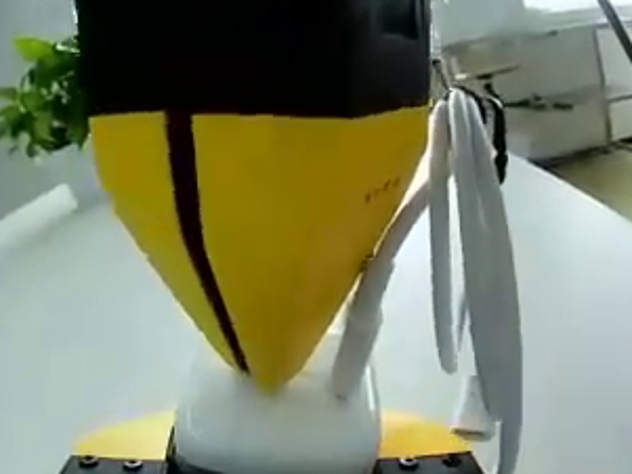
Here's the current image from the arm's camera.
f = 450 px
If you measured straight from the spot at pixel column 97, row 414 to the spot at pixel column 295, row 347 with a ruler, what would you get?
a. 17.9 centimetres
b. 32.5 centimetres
a.
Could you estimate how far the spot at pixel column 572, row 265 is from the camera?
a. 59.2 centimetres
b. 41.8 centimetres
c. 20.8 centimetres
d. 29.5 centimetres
c.
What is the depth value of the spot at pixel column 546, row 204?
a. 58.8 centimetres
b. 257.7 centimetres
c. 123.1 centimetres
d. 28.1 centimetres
d.
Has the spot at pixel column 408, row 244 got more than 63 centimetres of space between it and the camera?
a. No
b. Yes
a.
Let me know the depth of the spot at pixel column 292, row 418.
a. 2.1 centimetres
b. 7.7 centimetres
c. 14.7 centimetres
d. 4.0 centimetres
b.
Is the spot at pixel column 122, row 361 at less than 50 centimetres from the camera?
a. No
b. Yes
b.
